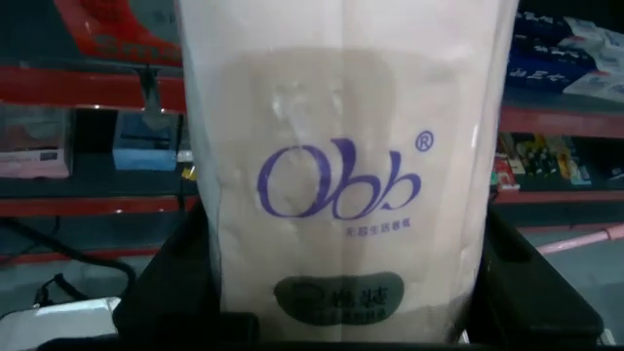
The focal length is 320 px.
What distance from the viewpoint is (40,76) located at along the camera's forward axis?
11.34 inches

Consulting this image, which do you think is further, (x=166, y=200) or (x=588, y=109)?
(x=166, y=200)

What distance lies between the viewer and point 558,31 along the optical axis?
454 millimetres

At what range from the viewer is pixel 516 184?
914 millimetres

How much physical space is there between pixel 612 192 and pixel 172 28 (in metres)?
1.326

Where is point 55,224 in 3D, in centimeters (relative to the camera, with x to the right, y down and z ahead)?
(-75.0, 13.8, 94.1)

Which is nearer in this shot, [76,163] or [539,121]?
[539,121]

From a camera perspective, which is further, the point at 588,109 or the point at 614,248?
the point at 614,248

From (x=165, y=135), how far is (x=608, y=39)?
80.6 centimetres

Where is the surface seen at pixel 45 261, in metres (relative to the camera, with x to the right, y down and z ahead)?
(-0.769, 0.245, 0.931)

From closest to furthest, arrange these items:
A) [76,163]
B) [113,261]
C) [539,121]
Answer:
1. [539,121]
2. [76,163]
3. [113,261]

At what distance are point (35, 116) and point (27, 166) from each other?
99 millimetres

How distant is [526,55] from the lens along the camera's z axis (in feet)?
1.318

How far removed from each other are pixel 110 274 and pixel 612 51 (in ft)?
4.161

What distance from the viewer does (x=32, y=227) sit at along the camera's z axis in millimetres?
935

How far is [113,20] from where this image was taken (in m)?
0.261

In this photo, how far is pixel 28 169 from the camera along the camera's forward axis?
612mm

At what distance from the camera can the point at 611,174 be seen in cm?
100.2

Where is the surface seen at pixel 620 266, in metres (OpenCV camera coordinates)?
(1.464, 0.416, 1.492)

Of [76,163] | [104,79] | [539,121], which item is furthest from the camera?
[76,163]

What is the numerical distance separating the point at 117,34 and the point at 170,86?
0.195 feet

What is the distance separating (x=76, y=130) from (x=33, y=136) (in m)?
0.069

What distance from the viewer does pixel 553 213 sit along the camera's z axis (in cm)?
134.3
